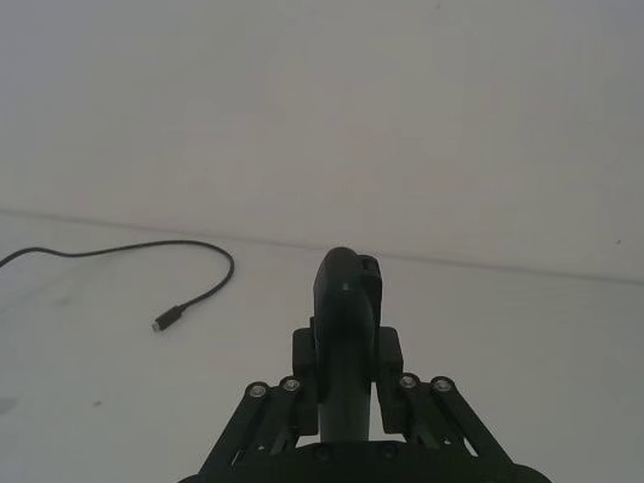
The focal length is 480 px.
depth of pixel x=545, y=254
62.3 centimetres
Is pixel x=517, y=285 at a shallower depth than pixel x=554, y=401?
no
Q: distance between pixel x=517, y=285 and pixel x=244, y=351?
33.9 centimetres
dist pixel x=554, y=401 to pixel x=175, y=43?
56.5 centimetres
